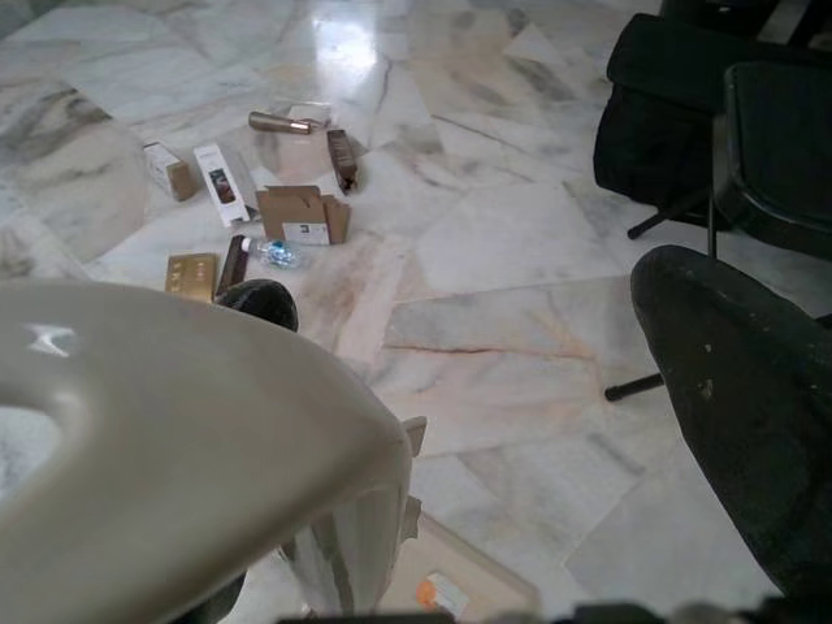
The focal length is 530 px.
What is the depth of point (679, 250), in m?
0.097
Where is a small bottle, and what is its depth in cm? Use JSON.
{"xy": [273, 252], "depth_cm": 101.1}
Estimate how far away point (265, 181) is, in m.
1.173
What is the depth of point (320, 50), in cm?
153.4
